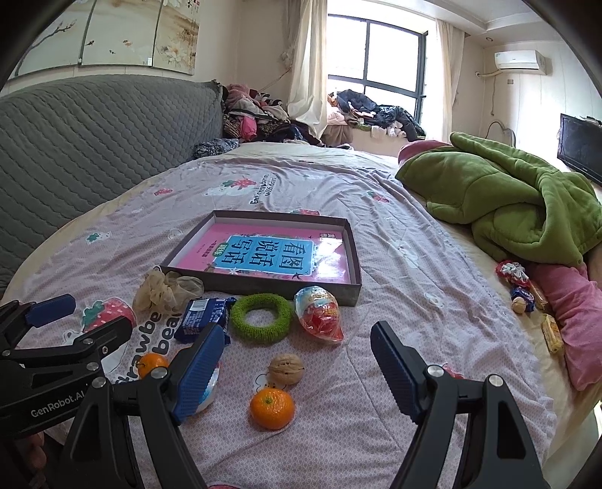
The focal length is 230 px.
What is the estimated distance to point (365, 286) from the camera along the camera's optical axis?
0.342 metres

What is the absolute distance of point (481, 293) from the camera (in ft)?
1.016

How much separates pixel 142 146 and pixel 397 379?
3.965ft

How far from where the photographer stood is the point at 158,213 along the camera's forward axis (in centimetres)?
52.6

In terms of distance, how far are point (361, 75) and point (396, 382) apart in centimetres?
375.7

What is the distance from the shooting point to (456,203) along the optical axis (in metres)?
0.583

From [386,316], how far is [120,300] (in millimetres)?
390

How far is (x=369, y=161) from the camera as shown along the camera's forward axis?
126.0cm

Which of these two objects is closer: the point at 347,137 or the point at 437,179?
the point at 437,179

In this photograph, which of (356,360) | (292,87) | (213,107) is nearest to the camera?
(356,360)

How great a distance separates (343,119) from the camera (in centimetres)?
233.6

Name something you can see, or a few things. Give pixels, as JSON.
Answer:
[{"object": "pink cloth", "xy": [568, 312]}]

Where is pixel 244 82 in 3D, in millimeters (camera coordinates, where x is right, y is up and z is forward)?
(-645, 2157, 2084)

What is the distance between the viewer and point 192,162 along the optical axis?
969mm

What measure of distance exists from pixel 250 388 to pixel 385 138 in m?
3.015

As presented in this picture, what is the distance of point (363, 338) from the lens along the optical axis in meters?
0.260

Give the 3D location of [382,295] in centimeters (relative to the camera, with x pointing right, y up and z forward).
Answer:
(12.4, -4.7, 32.5)

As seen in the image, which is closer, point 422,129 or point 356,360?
point 356,360
